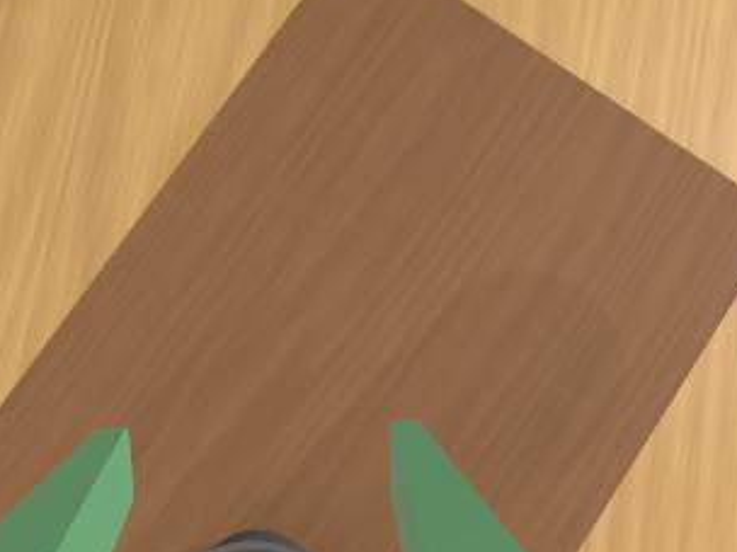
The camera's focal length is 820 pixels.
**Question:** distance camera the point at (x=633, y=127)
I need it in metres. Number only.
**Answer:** 0.473

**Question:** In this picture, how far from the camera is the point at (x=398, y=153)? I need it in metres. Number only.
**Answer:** 0.456

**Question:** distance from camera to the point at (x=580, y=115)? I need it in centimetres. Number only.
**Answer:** 47.1

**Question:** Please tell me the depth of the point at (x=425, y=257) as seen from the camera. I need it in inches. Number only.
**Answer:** 17.7

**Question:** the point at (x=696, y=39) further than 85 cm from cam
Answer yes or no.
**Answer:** No.

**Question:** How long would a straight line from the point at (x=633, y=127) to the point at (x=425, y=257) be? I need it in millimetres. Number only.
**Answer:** 140

